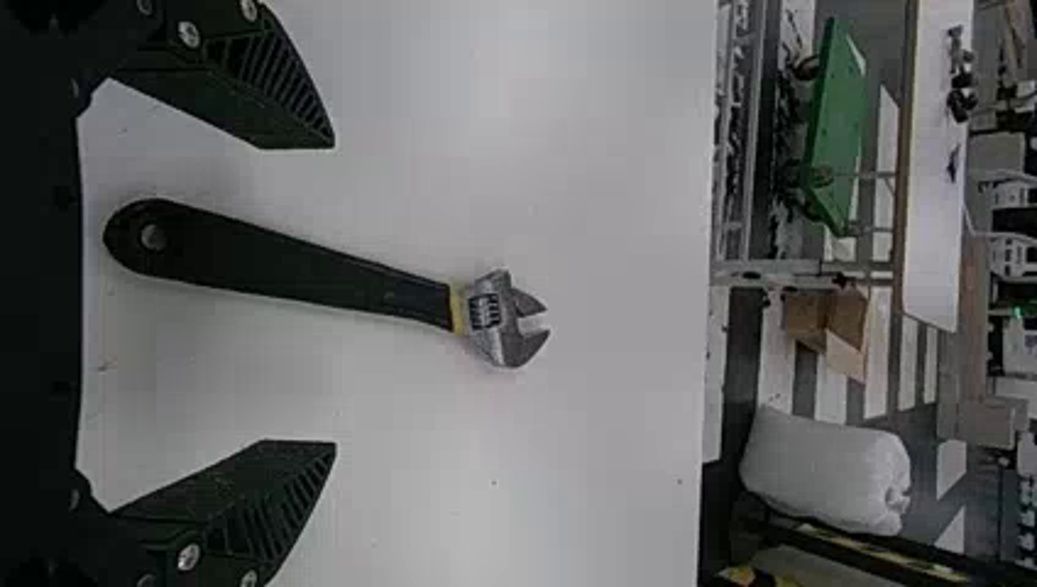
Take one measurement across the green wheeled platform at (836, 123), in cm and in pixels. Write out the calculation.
True span ≈ 90.6 cm
Endpoints: (823, 224), (848, 35)
Apparent span = √((848 - 823)² + (224 - 35)²) = 191 px
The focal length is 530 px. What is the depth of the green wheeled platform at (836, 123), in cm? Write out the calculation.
Distance = focal length · true span / apparent span = 530 · 90.6 / 191 = 251.4 cm
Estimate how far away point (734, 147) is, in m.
2.127
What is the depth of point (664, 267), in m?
0.387
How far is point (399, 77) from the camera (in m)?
0.241
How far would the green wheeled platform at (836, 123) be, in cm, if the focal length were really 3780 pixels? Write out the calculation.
Distance = focal length · true span / apparent span = 3780 · 90.6 / 191 = 1793.0 cm
